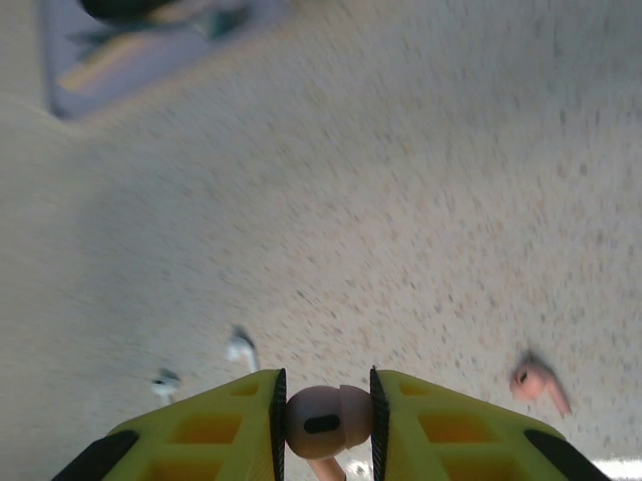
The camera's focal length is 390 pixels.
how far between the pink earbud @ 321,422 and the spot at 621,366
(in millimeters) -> Around 198 millimeters, point to point.
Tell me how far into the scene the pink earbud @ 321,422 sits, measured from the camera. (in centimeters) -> About 8.2 centimeters from the camera.
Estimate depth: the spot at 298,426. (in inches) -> Depth: 3.3 inches.
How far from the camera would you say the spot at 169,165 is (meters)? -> 0.343 meters or so.
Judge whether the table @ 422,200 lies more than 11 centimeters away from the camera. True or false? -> true
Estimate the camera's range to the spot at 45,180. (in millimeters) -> Roughly 425 millimeters from the viewpoint.
